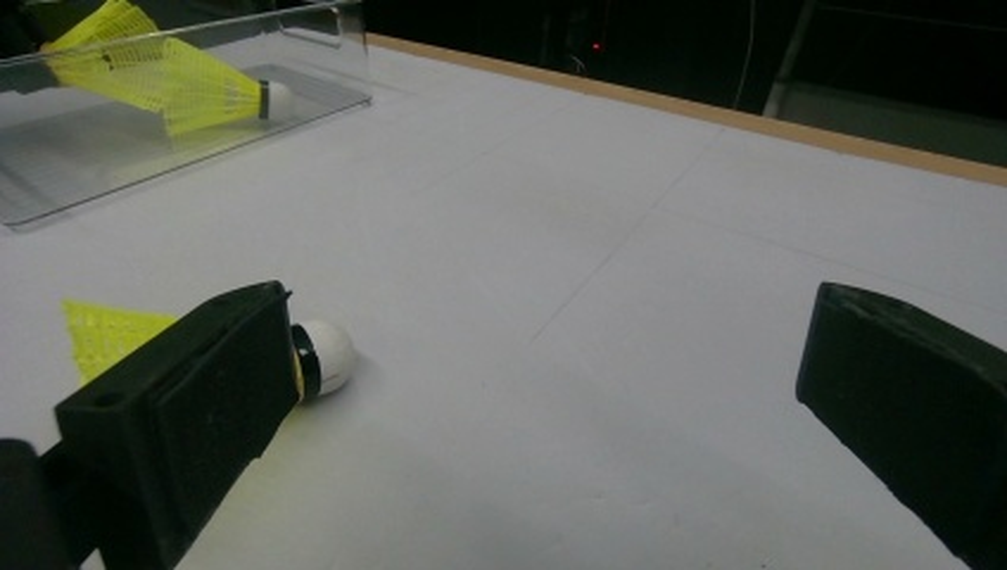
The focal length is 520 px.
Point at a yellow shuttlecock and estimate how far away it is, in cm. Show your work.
Location: (214, 96)
Endpoints: (167, 86), (286, 86)
Size in pixels = 286 - 167 = 119 px
Real size ≈ 7.5 cm
Depth = focal length * real size / size in pixels = 520 * 7.5 / 119 = 32.8 cm
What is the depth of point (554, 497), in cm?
15.6
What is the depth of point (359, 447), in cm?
16.8
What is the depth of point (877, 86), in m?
1.266
